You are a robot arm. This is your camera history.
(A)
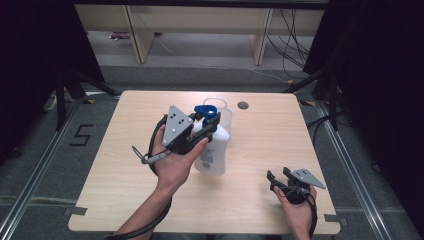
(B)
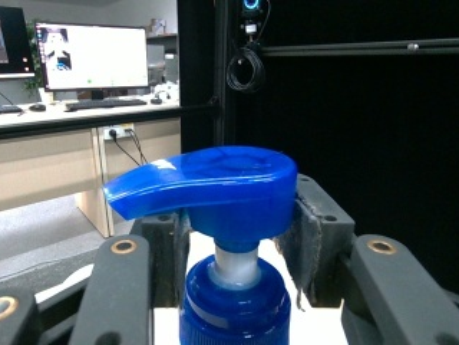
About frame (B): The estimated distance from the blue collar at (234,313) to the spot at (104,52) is 1.92 metres.
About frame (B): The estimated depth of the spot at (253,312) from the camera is 0.09 metres.
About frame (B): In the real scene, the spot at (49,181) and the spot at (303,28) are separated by 1.36 metres, point to point.
